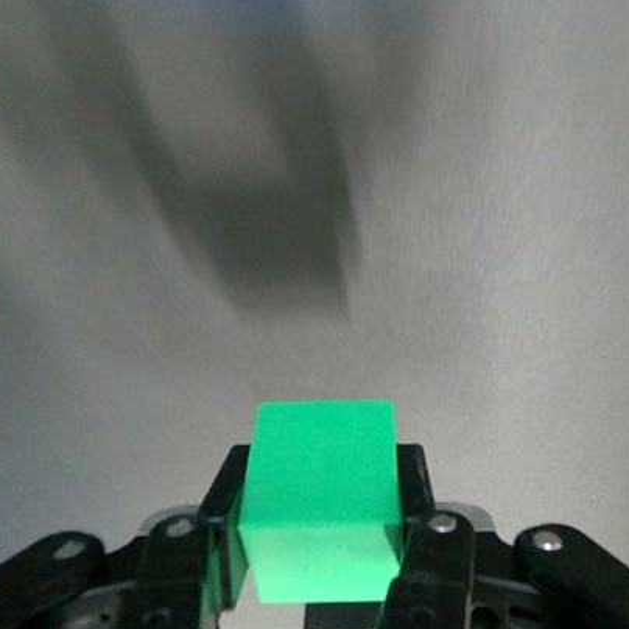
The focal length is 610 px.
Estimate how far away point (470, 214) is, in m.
0.172
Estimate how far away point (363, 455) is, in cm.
13.5
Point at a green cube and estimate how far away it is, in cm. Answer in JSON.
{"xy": [321, 516], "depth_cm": 12.3}
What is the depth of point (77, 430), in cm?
23.2
